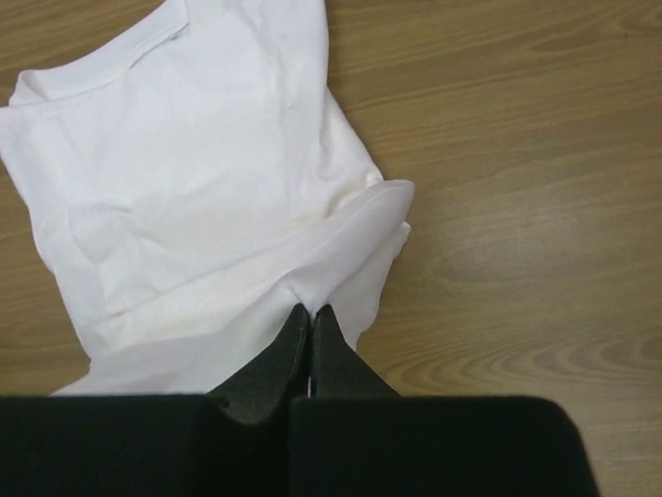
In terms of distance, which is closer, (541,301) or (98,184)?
(541,301)

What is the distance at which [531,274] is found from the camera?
0.305 metres

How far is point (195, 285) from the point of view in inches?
13.11

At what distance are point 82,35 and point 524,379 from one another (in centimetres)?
43.7

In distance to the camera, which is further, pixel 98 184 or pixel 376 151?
pixel 98 184

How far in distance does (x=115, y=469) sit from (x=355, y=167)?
0.986ft

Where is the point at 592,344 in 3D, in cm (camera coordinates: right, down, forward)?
(16.7, 6.1, 29.4)

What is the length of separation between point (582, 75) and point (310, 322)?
0.941ft

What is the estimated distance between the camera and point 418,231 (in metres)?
0.322

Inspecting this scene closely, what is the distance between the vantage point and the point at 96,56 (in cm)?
38.3

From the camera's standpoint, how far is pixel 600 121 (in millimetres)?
307

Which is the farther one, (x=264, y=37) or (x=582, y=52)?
(x=264, y=37)

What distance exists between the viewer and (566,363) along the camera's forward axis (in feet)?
0.971

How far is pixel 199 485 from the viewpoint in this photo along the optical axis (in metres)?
0.036

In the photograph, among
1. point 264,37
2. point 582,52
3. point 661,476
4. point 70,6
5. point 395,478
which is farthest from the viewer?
point 70,6

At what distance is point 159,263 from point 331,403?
1.110ft

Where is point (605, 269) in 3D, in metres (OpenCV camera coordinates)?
(0.177, 0.013, 0.297)

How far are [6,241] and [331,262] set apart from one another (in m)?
0.340

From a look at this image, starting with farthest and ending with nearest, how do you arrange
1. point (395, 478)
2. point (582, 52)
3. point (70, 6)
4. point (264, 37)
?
point (70, 6) → point (264, 37) → point (582, 52) → point (395, 478)

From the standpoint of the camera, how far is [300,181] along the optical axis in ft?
1.082

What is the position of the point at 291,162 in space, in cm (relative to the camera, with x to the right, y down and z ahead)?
(-2.8, -6.1, 33.4)

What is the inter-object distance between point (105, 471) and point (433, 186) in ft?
1.017

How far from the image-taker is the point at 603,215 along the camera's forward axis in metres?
0.301
